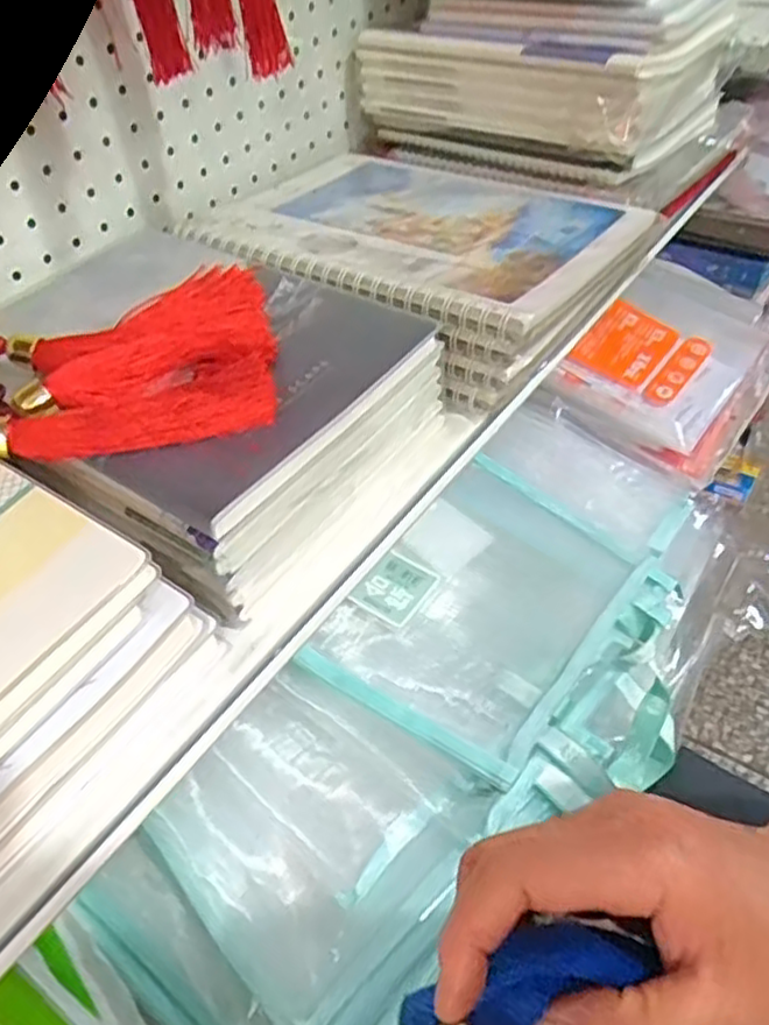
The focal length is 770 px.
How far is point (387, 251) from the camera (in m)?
0.552
